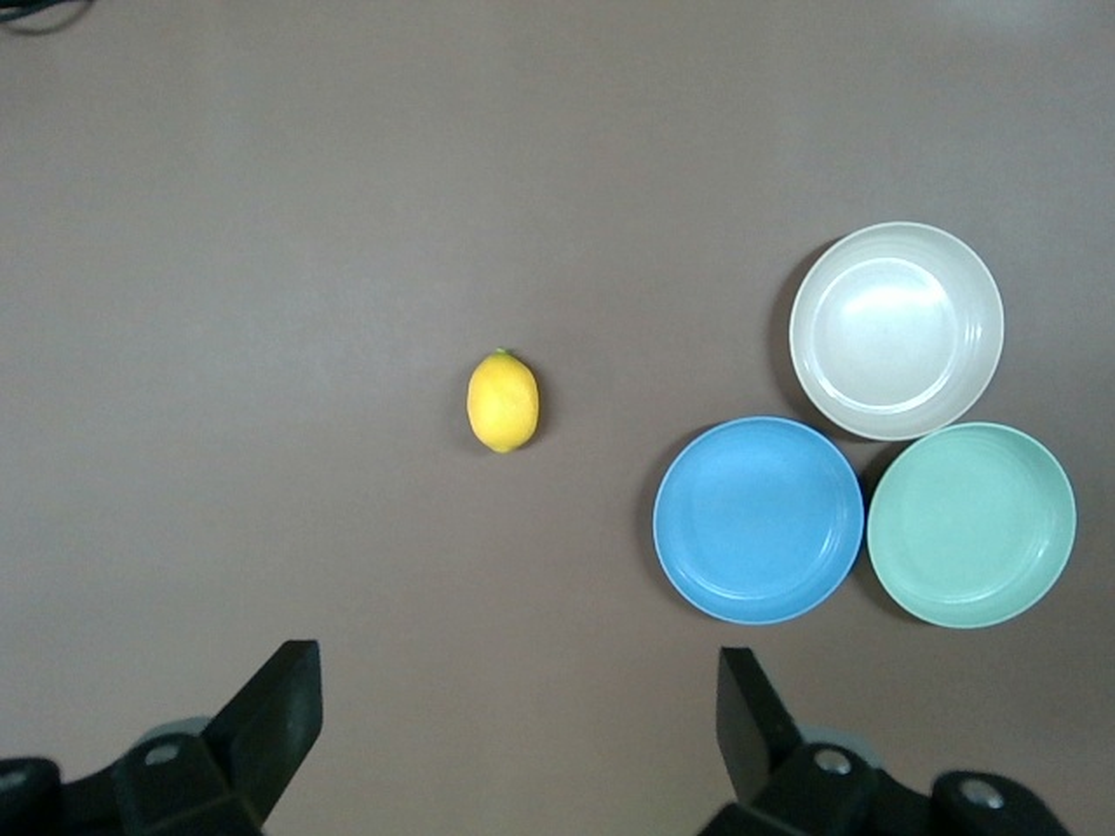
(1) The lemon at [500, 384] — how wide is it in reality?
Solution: approximately 5.9 centimetres
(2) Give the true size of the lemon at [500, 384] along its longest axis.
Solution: approximately 8.9 centimetres
